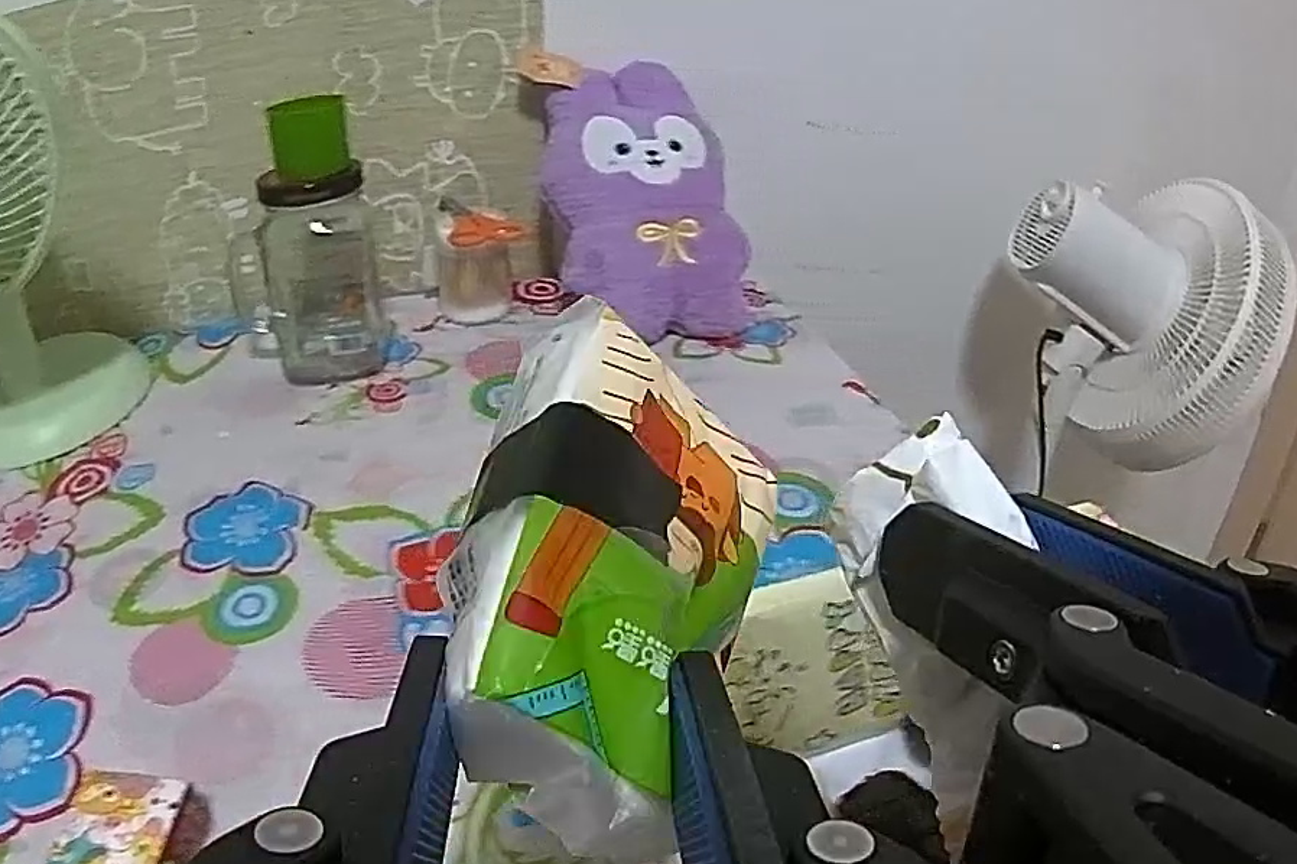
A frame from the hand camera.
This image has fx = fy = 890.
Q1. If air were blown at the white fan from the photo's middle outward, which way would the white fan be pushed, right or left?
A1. Right.

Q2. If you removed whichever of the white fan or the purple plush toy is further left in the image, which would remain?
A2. The white fan.

